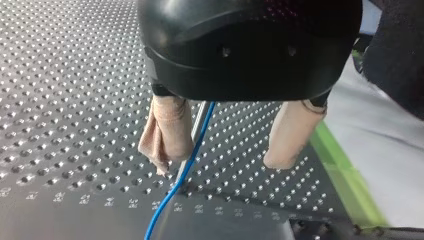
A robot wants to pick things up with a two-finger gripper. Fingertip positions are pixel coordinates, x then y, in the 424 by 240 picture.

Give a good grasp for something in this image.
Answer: [[156, 187], [182, 209]]

